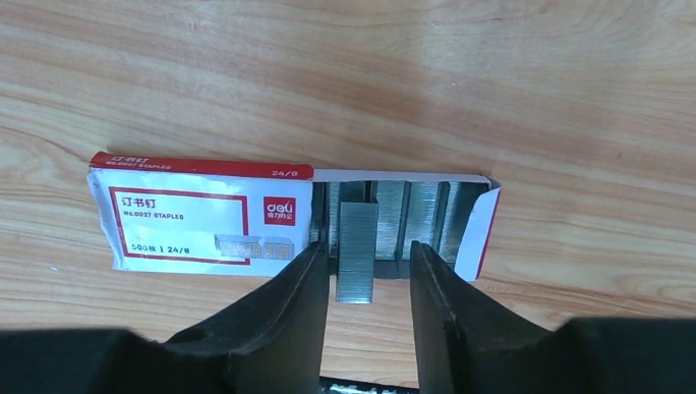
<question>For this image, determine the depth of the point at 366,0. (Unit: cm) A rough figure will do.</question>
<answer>12</answer>
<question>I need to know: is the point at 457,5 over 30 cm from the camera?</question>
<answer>No.</answer>
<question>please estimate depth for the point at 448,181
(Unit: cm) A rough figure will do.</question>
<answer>14</answer>
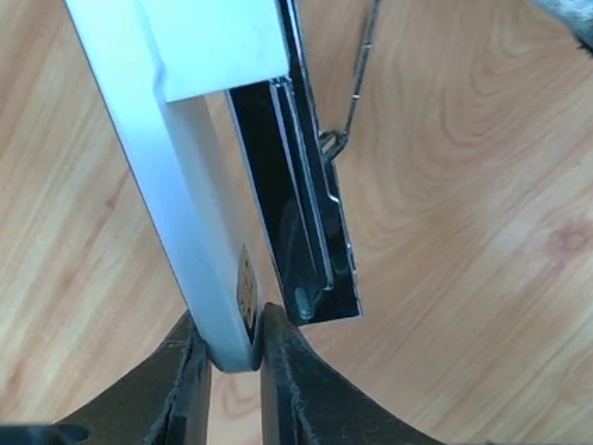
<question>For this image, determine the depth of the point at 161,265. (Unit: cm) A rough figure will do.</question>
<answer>22</answer>
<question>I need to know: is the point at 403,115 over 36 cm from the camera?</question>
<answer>No.</answer>
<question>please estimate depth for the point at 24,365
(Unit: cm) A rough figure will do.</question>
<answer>24</answer>
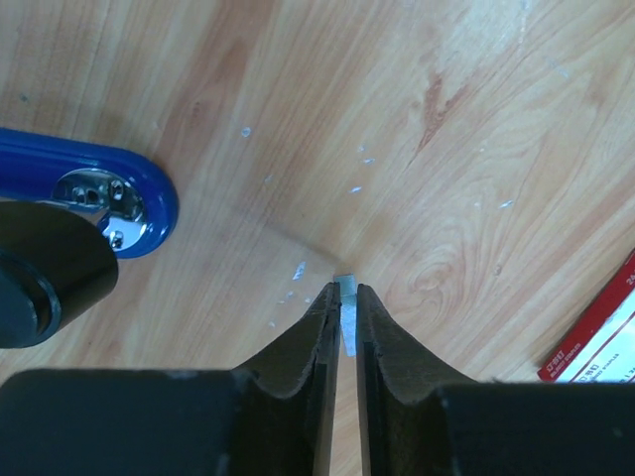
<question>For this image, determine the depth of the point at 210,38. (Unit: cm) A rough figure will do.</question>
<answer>12</answer>
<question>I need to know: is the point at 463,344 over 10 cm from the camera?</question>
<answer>Yes.</answer>
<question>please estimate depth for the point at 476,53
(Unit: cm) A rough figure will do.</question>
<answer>13</answer>
